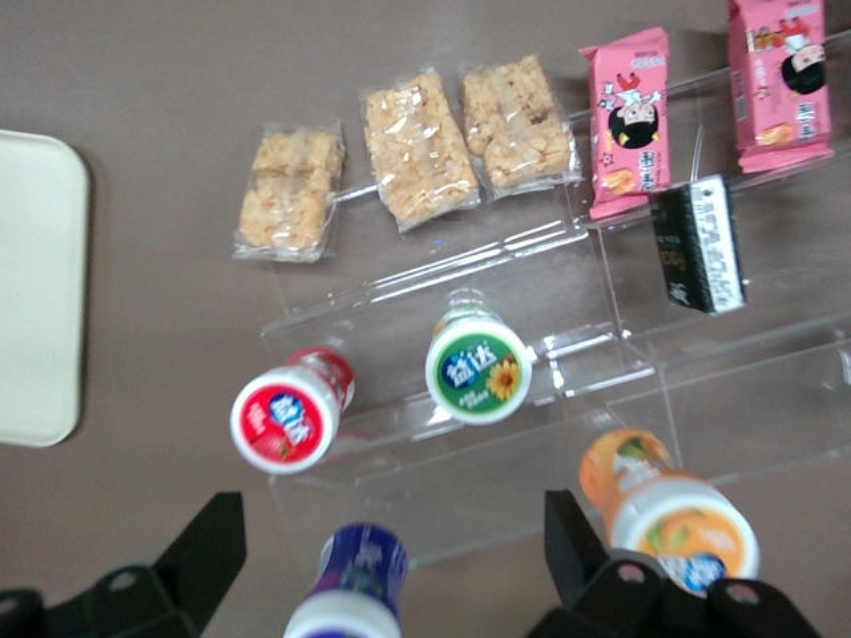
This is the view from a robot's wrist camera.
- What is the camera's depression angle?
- 82°
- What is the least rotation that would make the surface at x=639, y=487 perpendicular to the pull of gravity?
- 84°
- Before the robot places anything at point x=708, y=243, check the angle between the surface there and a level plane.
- 7°
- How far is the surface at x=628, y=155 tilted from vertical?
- 85°
